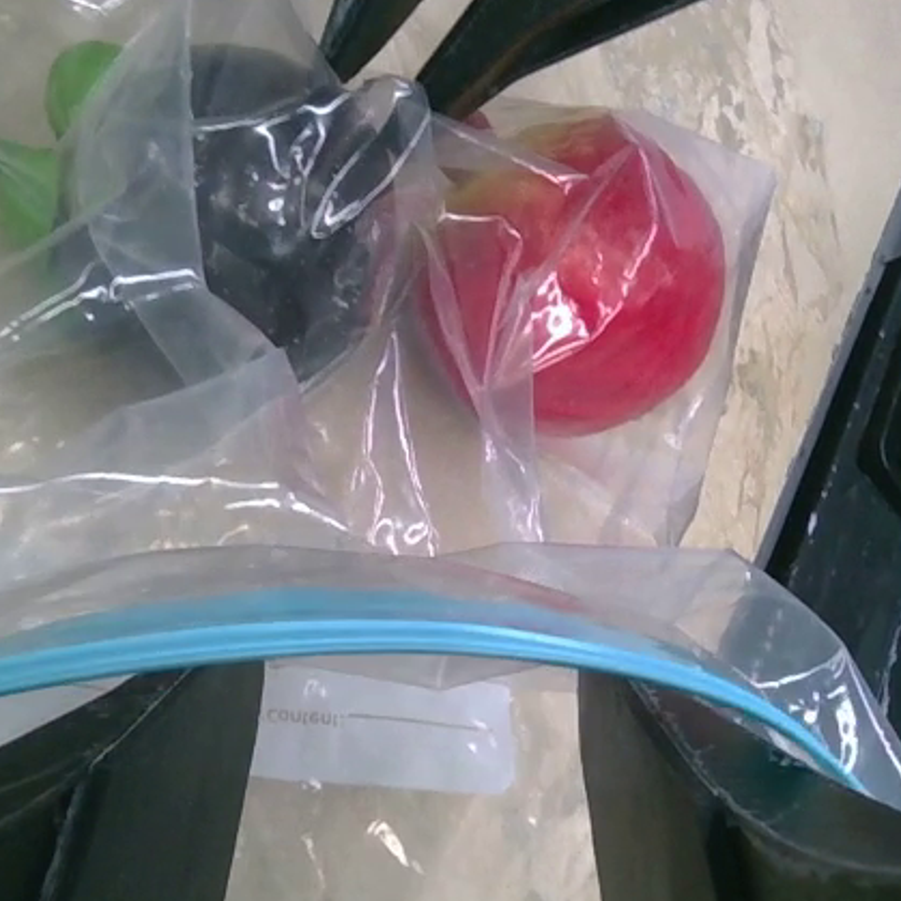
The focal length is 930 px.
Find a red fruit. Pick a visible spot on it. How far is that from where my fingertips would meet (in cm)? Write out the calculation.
Where the fingertips would meet: at (417, 641), depth ≈ 14.8 cm
Red fruit: at (581, 252), depth ≈ 20.8 cm
Forward = object depth - fingertip depth = 20.8 - 14.8 = 6.0 cm
Right of the fingertips ≈ 3.4 cm
Down from the fingertips ≈ -7.7 cm
Total distance = sqrt(forward^2 + right^2 + down^2) = sqrt(6.0^2 + 3.4^2 + (-7.7)^2) = 10.3 cm
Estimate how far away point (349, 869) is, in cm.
20.3
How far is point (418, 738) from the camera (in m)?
0.220
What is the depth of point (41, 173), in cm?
18.4
